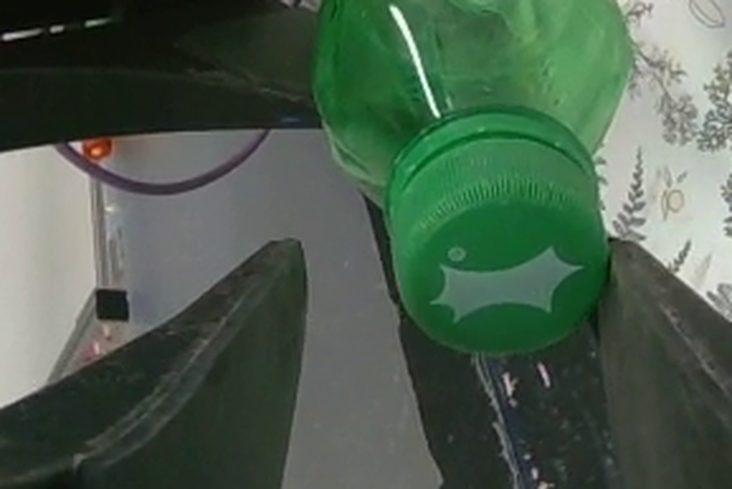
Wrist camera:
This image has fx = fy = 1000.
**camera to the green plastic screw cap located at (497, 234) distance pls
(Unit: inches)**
It's 5.1 in away.

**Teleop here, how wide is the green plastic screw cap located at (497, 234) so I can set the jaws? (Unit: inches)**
That'd be about 1.1 in.

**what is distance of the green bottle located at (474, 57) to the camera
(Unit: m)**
Depth: 0.158 m.

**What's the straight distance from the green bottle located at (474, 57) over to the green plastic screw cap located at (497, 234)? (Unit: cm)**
3.7 cm or so.

